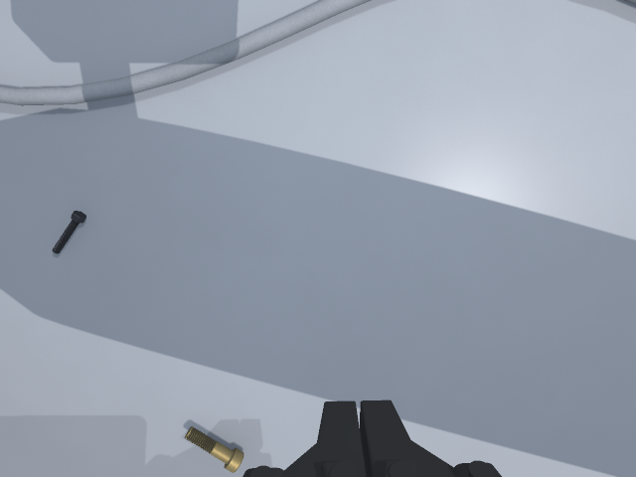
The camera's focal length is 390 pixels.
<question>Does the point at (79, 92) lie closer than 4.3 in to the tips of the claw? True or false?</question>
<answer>False.</answer>
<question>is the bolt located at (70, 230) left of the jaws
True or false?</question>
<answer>True.</answer>
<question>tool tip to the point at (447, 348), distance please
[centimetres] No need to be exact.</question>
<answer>About 8 cm.</answer>
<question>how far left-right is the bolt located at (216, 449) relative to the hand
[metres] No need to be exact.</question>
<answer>Left by 0.05 m.</answer>
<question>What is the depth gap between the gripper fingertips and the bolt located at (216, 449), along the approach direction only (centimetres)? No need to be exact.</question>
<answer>About 6 cm.</answer>
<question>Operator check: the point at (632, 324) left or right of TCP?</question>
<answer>Right.</answer>
